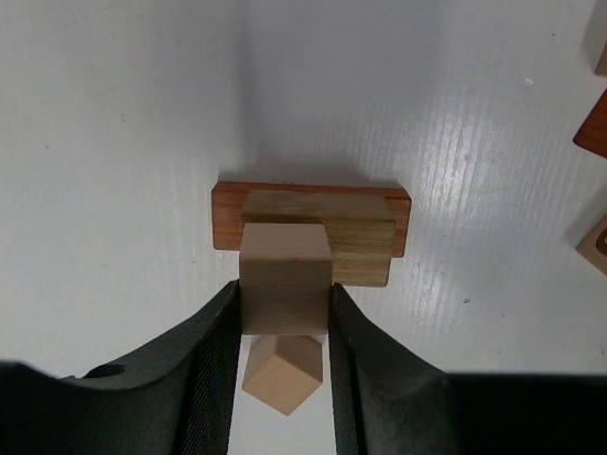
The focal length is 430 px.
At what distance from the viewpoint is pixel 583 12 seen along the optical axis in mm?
172

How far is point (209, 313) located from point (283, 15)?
0.414 ft

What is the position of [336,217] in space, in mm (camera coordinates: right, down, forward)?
(12, -4, 163)

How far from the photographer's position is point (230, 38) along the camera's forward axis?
0.179 meters

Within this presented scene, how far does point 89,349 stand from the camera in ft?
0.804

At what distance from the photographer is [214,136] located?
19.5 cm

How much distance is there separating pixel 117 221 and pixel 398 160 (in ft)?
0.457

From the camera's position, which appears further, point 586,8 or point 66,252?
point 66,252

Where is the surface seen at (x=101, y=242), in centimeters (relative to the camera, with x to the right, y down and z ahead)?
(-10.3, 0.8, 21.8)

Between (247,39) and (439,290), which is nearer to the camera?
(247,39)

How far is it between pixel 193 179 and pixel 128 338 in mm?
105

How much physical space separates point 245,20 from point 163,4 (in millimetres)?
33

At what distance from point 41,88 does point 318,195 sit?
0.131 meters

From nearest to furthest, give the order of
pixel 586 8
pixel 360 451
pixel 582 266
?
pixel 360 451, pixel 586 8, pixel 582 266

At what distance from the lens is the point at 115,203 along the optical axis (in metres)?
0.209

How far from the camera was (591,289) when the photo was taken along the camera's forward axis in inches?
8.71

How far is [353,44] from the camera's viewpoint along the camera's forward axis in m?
0.179

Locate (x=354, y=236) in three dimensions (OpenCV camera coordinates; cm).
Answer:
(1.9, 0.3, 16.5)

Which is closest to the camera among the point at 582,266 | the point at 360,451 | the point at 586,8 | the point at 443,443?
the point at 443,443

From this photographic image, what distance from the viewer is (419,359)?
8.4cm

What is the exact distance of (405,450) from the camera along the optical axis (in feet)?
0.156

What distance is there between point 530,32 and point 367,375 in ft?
0.550

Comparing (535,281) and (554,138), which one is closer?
(554,138)
